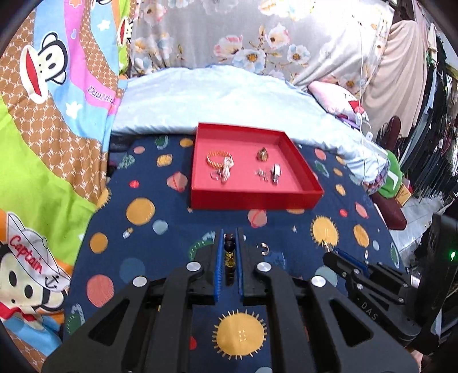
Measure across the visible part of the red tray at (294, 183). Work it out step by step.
True size: about 25.5 cm
Edge pixels: (192, 166), (310, 168)
Apparent size = sqrt((310 - 192)^2 + (168 - 166)^2) = 118 px
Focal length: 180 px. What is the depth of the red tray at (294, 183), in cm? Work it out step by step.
Depth = focal length * true size / apparent size = 180 * 25.5 / 118 = 38.9 cm
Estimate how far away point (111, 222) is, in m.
0.242
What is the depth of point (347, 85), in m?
0.955
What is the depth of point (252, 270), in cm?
7.8
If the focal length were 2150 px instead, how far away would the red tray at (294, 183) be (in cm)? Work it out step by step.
Depth = focal length * true size / apparent size = 2150 * 25.5 / 118 = 464.6 cm
